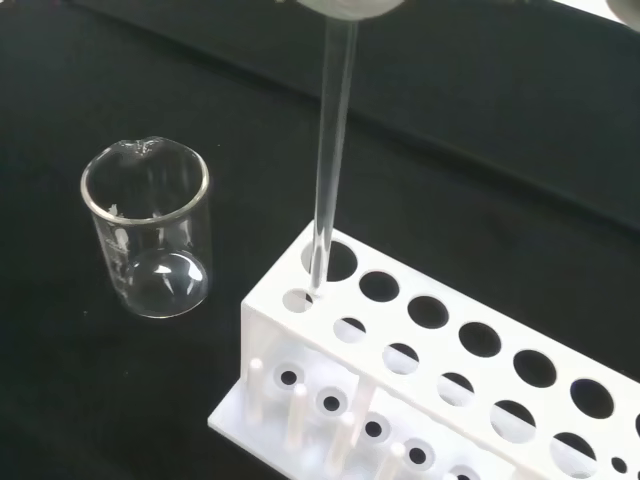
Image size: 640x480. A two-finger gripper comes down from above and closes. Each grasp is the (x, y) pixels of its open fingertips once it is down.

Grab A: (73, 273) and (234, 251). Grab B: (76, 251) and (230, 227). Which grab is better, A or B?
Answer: B

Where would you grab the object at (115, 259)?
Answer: [[70, 224], [227, 201]]

